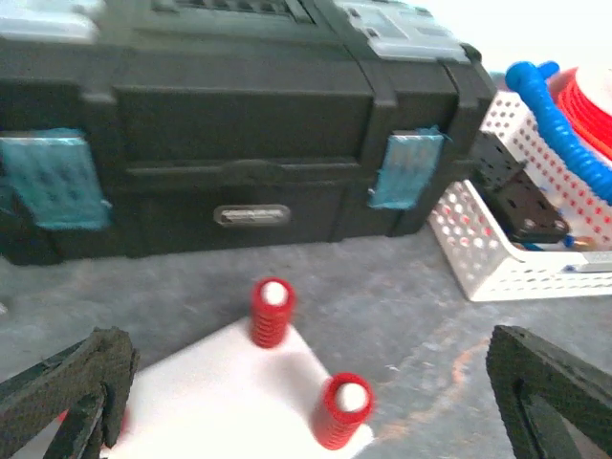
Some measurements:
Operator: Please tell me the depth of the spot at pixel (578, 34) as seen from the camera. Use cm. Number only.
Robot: 53
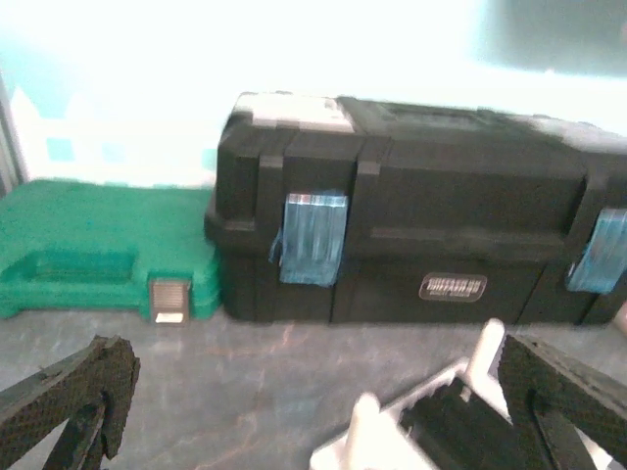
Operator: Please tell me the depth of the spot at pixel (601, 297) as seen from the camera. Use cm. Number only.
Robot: 37
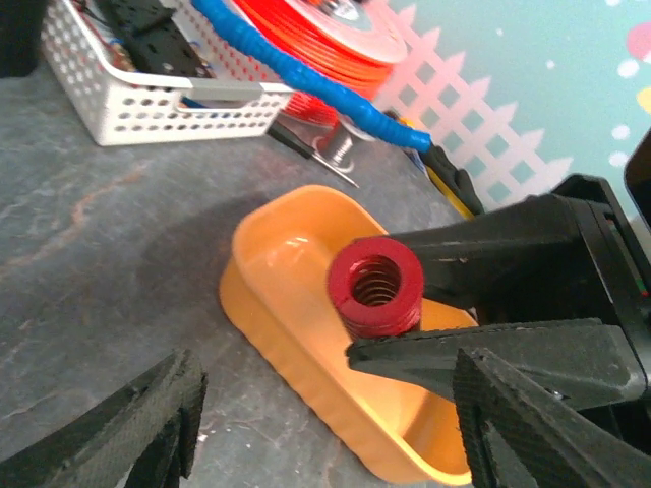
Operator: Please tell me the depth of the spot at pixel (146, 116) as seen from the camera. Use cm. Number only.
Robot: 35
